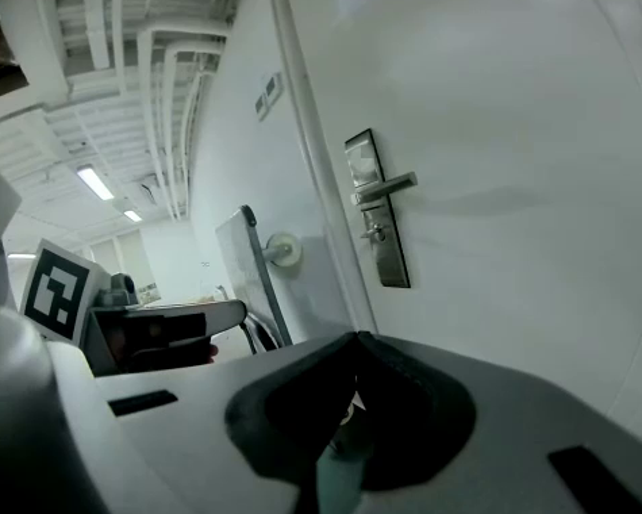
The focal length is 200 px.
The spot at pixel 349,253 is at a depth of 0.510 m.
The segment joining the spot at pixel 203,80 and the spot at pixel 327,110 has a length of 1.604 m.
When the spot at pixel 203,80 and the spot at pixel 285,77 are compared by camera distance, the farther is the spot at pixel 203,80.
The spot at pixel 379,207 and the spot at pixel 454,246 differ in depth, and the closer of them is the spot at pixel 454,246.
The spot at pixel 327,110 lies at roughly 0.395 m from the camera.
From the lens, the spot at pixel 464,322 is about 0.319 m away.
